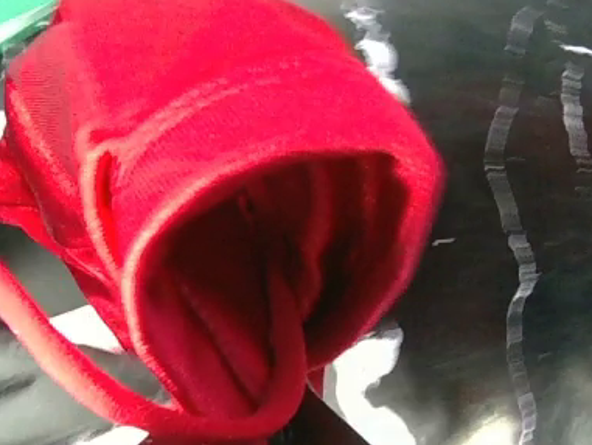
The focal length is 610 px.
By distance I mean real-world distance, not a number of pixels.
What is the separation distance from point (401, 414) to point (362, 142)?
16.3cm

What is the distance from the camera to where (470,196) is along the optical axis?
0.193 m

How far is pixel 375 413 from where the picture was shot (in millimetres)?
216

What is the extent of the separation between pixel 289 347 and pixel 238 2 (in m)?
0.052

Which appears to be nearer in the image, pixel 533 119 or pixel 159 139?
pixel 159 139

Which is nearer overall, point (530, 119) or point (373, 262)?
point (373, 262)

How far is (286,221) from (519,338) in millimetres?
117

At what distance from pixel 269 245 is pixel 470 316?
0.375 feet

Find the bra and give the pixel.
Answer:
[227, 190]

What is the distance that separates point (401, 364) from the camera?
209 millimetres

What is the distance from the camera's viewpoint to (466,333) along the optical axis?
195mm

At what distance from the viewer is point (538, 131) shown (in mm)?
180

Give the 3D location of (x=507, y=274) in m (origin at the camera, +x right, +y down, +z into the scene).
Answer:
(0.064, 0.016, 0.186)

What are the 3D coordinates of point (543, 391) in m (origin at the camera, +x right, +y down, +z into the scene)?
(0.074, 0.050, 0.181)

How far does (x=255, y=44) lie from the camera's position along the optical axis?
0.266 feet

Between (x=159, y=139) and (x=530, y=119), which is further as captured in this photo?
(x=530, y=119)

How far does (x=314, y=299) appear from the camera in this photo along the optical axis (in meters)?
0.102

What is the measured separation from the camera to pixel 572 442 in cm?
17.6
